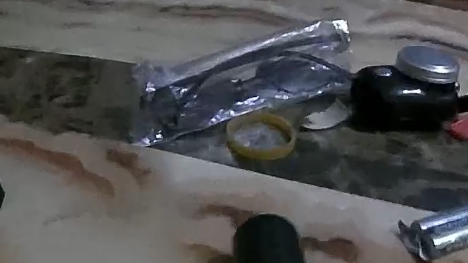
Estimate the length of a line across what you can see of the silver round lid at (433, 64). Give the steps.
Physical size ≈ 3.8 cm
Endpoints: (396, 56), (459, 71)
Size in pixels = √((459 − 396)² + (71 − 56)²) = 65 px
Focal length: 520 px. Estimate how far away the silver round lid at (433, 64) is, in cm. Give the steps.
Depth = focal length × physical size / size in pixels = 520 × 3.8 / 65 = 30.4 cm
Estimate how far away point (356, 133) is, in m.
0.296
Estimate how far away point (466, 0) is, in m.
1.068
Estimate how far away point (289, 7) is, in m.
0.509
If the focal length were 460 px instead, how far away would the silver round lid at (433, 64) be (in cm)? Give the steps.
Depth = focal length × physical size / size in pixels = 460 × 3.8 / 65 = 26.9 cm
